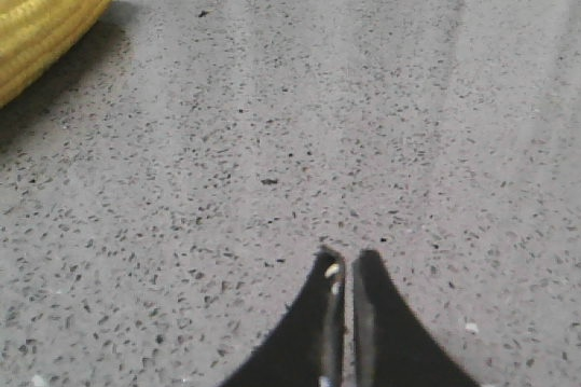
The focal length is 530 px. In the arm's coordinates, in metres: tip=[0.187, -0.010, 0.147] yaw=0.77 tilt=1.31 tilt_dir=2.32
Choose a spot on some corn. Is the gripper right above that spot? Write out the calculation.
Corn: pixel (49, 0)
Where the gripper would land: (346, 384)
Error right in the picture ≈ -0.131 m
Error up in the picture ≈ 0.154 m
Picture right, in the arm's axes = (cos(yaw), sin(yaw)) = (cos(0.77), sin(0.77)) = (0.718, 0.696)
Picture up, in the arm's axes = (-sin(yaw), cos(yaw)) = (-0.696, 0.718)
Move = error right × picture right + error up × picture up = -0.131 × (0.718, 0.696) + 0.154 × (-0.696, 0.718) = (-0.201, 0.019) m
New position = tip + move = (0.187, -0.010) + (-0.201, 0.019) = (-0.014, 0.009) m
Distance to move = √((-0.201)² + 0.019²) = 0.202 m
Lined up (within 0.02 m)? 0.202 ≥ 0.02, so no
